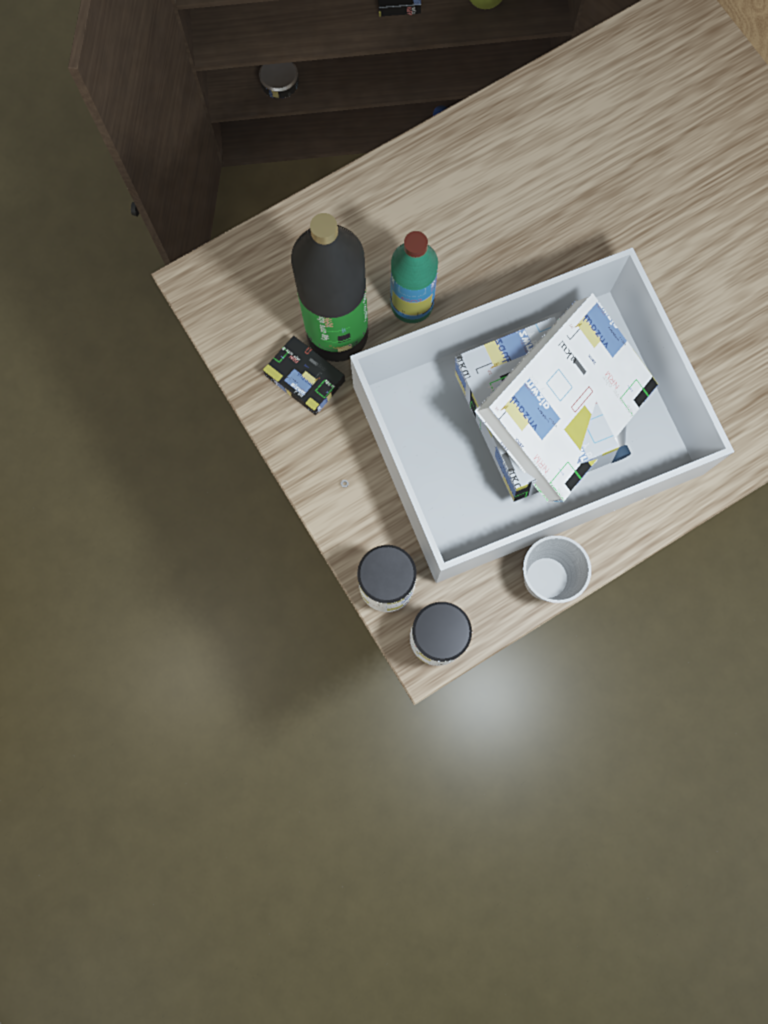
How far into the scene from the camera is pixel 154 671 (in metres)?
2.084

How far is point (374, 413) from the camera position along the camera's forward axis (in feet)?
4.044

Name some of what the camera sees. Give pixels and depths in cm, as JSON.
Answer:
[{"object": "bottle", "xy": [331, 288], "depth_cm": 114.1}]

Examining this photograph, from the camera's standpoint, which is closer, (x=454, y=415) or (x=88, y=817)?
(x=454, y=415)

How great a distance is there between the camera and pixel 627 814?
2021 millimetres

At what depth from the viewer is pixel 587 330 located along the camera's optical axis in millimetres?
1244

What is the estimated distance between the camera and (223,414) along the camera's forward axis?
220.0 centimetres

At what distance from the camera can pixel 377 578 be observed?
1.199 meters

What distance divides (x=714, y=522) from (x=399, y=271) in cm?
119.0

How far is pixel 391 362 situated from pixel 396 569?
11.53 inches

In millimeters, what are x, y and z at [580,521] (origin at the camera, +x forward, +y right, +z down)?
(1286, 261, 13)

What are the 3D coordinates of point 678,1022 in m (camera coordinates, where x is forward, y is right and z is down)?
(1.940, 0.589, 1.021)

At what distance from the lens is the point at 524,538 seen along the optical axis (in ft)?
3.993

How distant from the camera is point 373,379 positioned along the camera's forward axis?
4.413 feet

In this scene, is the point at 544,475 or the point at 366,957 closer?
the point at 544,475

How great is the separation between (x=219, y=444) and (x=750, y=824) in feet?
4.585

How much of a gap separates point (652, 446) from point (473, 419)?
0.250 meters

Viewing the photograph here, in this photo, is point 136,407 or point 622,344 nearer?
point 622,344
